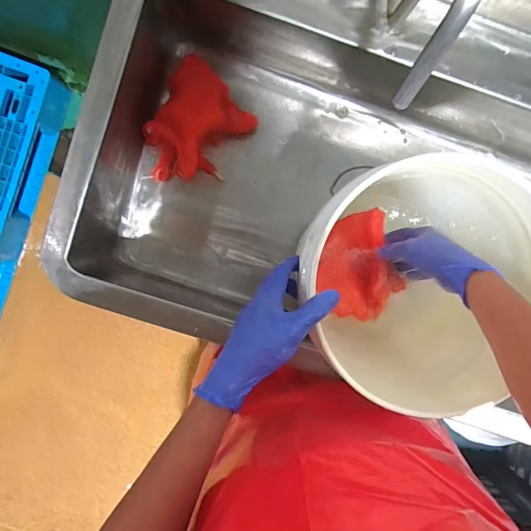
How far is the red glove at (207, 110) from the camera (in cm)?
69.2
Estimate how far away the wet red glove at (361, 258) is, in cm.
64.3
